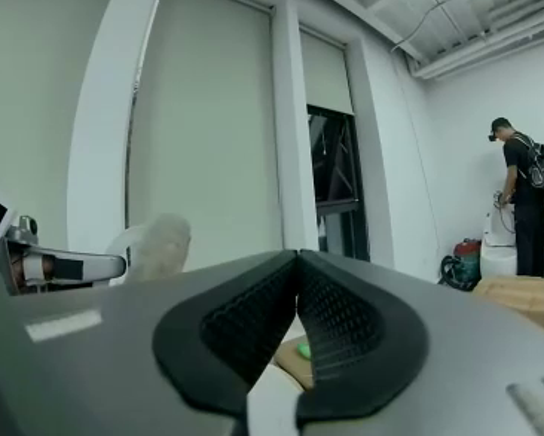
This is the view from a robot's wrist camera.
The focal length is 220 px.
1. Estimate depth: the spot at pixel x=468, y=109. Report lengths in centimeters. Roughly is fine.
approx. 183 cm
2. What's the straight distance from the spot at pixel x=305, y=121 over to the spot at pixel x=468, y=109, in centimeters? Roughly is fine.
approx. 234 cm
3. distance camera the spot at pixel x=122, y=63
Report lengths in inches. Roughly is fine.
approx. 28 in
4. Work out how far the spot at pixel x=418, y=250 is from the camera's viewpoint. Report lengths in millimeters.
approx. 1883 mm
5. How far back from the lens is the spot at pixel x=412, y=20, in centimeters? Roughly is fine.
approx. 141 cm
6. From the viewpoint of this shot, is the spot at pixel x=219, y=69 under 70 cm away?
no
